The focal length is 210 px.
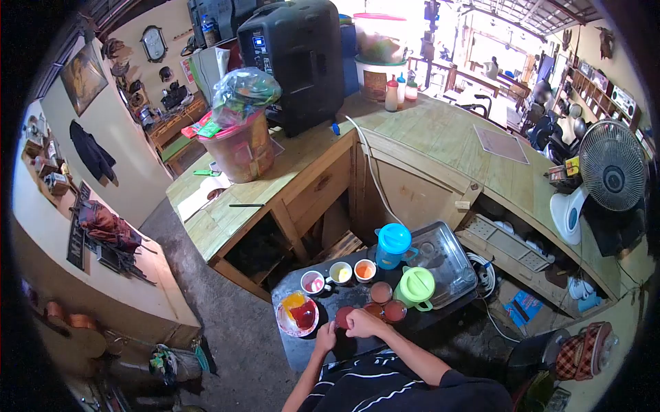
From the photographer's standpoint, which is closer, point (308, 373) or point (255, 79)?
point (308, 373)

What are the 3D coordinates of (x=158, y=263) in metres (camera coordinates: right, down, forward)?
(-1.528, 0.479, 1.255)

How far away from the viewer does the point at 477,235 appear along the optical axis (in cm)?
84.4

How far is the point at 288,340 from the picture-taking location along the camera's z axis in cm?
64.0

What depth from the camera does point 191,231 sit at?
59.8cm

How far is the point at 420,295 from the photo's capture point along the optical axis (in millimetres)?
548

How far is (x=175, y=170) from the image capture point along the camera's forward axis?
6.712ft

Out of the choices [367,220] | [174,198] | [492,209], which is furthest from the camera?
[367,220]

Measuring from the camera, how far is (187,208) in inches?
25.24

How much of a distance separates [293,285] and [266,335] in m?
0.799

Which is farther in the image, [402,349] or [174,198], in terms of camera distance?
[174,198]

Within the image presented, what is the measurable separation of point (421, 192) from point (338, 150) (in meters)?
0.414

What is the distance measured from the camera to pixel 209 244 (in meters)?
0.568

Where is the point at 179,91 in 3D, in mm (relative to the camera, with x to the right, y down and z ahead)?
(-2379, -1725, 2121)

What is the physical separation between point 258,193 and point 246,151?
0.147 meters

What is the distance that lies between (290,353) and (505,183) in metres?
1.043

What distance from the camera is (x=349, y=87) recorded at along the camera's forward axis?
2.883 ft

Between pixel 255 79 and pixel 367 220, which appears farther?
pixel 367 220

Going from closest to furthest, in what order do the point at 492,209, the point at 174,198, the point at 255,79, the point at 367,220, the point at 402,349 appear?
1. the point at 402,349
2. the point at 255,79
3. the point at 174,198
4. the point at 492,209
5. the point at 367,220

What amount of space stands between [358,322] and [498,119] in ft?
8.063

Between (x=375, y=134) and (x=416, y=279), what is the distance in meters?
0.581

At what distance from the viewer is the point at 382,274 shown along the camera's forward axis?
2.545 feet

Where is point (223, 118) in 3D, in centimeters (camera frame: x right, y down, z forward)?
(-31.7, -24.5, 48.5)
